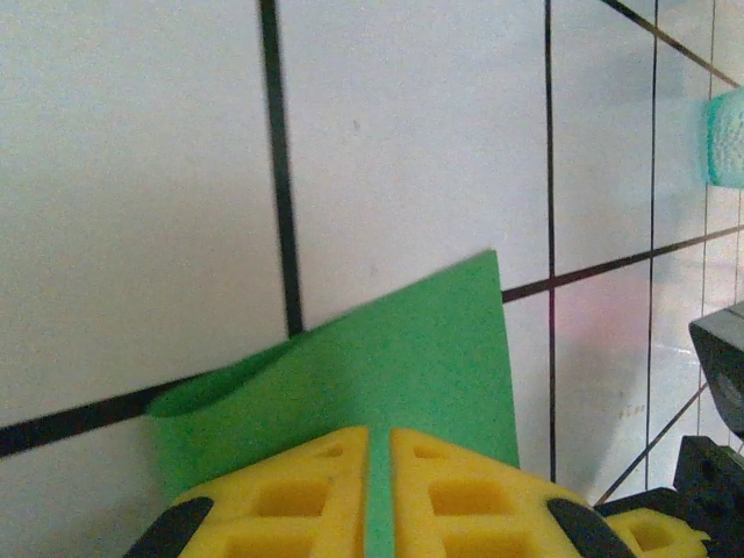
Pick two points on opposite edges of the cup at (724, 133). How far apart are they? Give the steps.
Real size ~ 5.2 cm
Edges: (724, 93), (724, 185)
Size in pixels = 185 - 93 = 92 px
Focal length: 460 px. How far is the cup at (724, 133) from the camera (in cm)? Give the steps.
Depth = focal length * real size / size in pixels = 460 * 5.2 / 92 = 26.0 cm
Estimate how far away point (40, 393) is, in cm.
6.0
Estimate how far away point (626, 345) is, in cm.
20.2
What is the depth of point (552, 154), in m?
0.148
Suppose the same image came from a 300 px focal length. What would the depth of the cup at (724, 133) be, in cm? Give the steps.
Depth = focal length * real size / size in pixels = 300 * 5.2 / 92 = 17.0 cm
